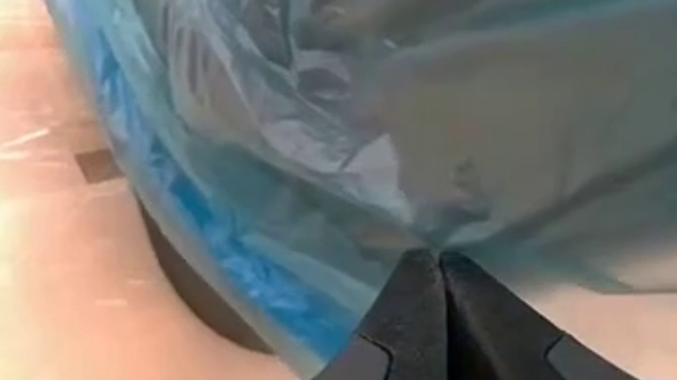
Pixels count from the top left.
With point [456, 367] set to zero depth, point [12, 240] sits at 85mm.
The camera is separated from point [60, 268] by 173mm.
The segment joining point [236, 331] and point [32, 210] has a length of 67mm.
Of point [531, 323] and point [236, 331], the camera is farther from point [236, 331].
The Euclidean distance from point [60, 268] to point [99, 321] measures 17mm.
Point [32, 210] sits 174mm from the camera.
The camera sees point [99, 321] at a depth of 173mm.
